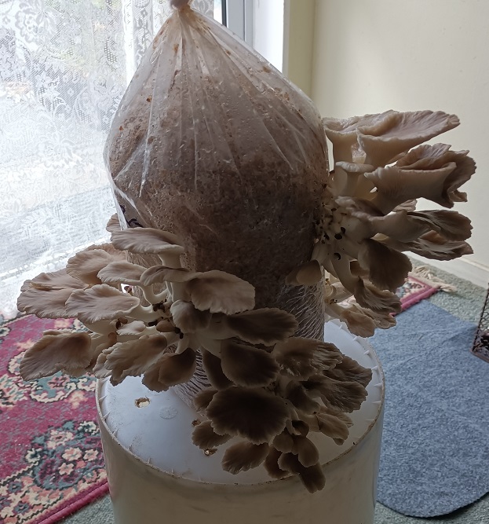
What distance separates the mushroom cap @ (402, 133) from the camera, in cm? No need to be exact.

75 cm

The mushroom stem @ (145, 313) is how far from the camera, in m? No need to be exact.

0.75 m

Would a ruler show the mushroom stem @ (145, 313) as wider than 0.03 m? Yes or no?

No

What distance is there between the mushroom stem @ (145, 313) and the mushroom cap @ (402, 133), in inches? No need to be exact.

11 in

